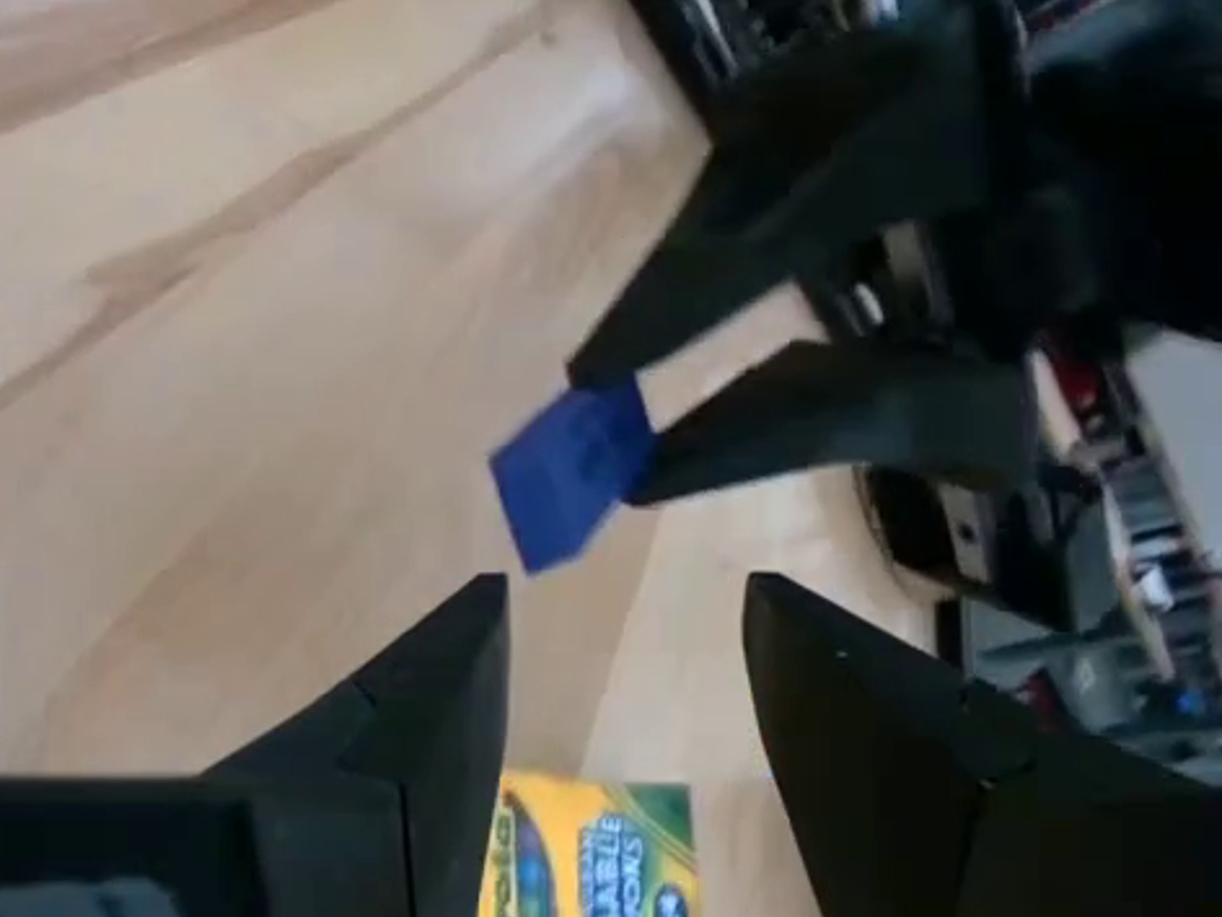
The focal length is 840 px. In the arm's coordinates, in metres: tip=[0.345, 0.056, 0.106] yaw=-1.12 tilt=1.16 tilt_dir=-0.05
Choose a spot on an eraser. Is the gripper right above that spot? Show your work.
Eraser: at (573, 475)
Where the gripper would land: (179, 749)
Gap right in the picture ≈ 0.004 m
Gap up in the picture ≈ 0.027 m
Picture right, in the arm's axes = (cos(yaw), sin(yaw)) = (cos(-1.12), sin(-1.12)) = (0.436, -0.900)
Picture up, in the arm's axes = (-sin(yaw), cos(yaw)) = (0.900, 0.436)
Move = gap right · picture right + gap up · picture up = 0.004 · (0.436, -0.900) + 0.027 · (0.900, 0.436) = (0.026, 0.008) m
Goal = tip + move = (0.345, 0.056) + (0.026, 0.008) = (0.371, 0.064) m
Distance to move = √(0.026² + 0.008²) = 0.027 m
Lined up (within 0.02 m)? 0.027 ≥ 0.02, so no
